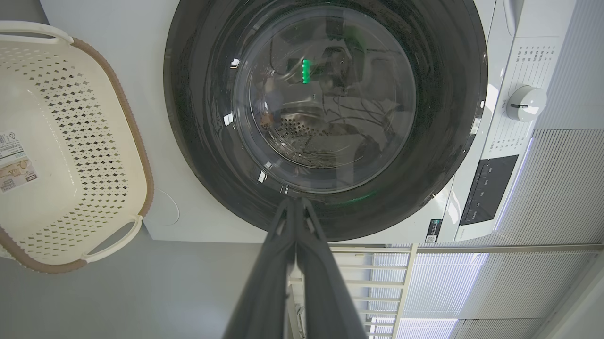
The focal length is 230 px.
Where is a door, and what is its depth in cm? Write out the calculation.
Pixel: (198, 117)
Edges: (170, 120), (472, 120)
Size in pixels = 472 - 170 = 302 px
Physical size: about 42.8 cm
Depth = focal length * physical size / size in pixels = 230 * 42.8 / 302 = 32.6 cm
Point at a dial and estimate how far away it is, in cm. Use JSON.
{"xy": [526, 102], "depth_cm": 31.3}
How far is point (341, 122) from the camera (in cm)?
37.9
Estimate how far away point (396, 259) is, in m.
1.439
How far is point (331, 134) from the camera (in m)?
0.389
